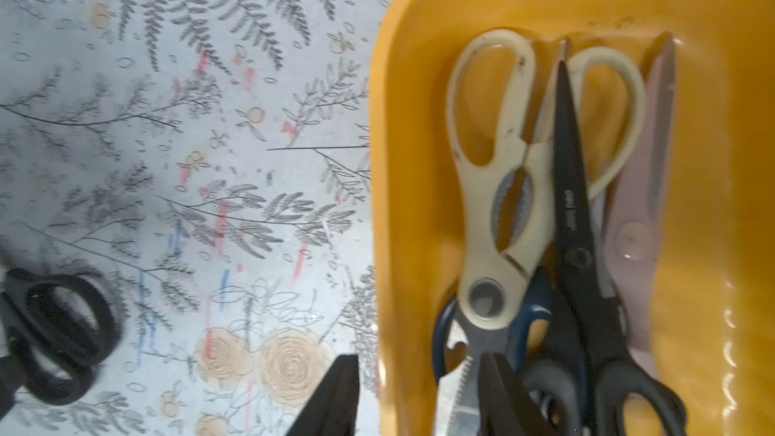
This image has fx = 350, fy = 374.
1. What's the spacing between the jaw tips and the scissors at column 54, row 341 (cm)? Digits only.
22.2
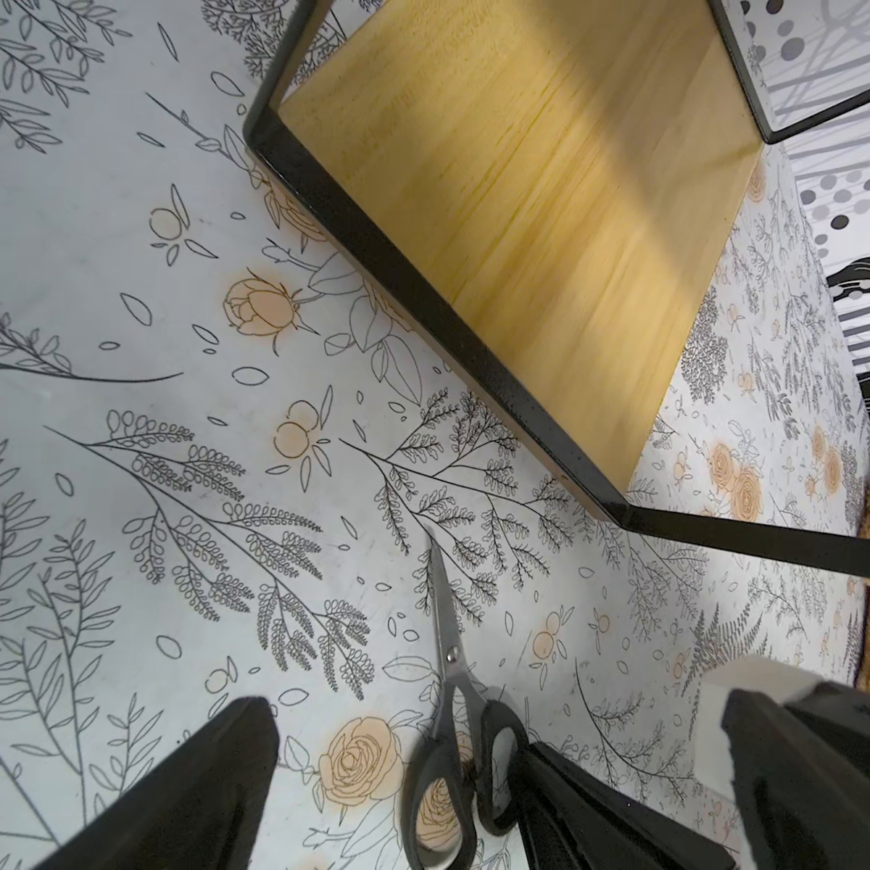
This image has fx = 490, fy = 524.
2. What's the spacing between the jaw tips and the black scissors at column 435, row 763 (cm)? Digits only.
10.7
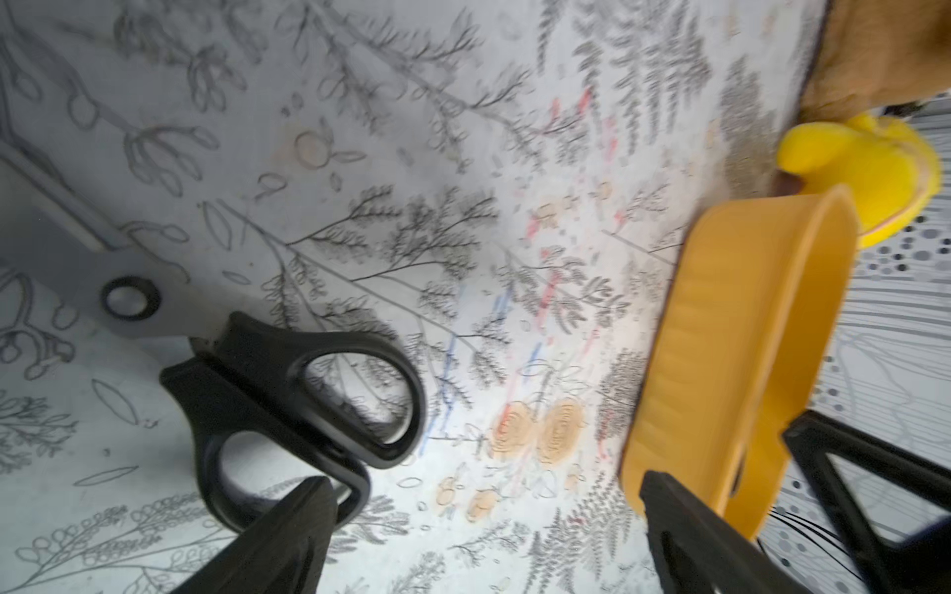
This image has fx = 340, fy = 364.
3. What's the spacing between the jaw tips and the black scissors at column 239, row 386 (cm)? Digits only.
7.1
